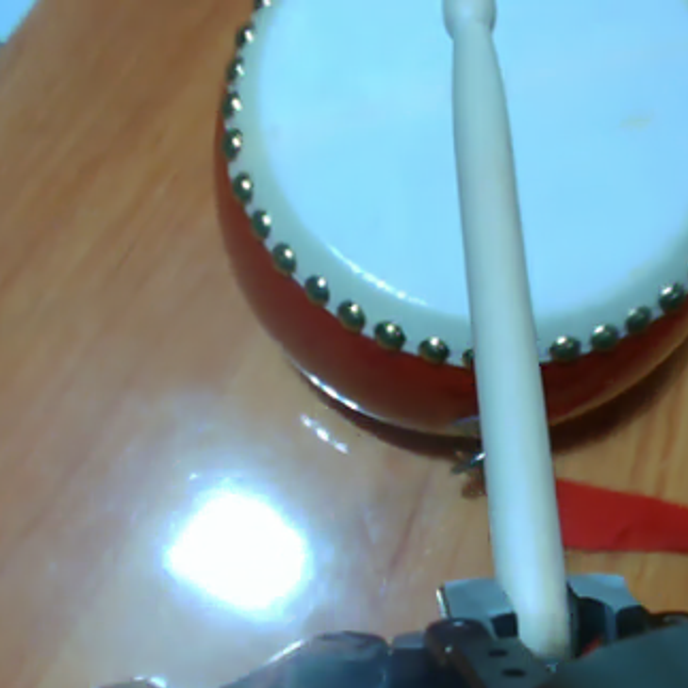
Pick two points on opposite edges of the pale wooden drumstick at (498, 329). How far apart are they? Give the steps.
Real span ≈ 1.2 cm
Endpoints: (473, 333), (533, 325)
Span in the image = √((533 - 473)² + (333 - 325)²) = 61 px
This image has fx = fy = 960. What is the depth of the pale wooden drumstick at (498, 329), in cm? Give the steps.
Depth = focal length · real span / span in the image = 960 · 1.2 / 61 = 18.9 cm
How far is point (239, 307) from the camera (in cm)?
39.4
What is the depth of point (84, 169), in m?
0.409
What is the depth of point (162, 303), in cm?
39.4
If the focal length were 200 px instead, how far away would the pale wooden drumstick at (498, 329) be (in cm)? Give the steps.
Depth = focal length · real span / span in the image = 200 · 1.2 / 61 = 3.9 cm
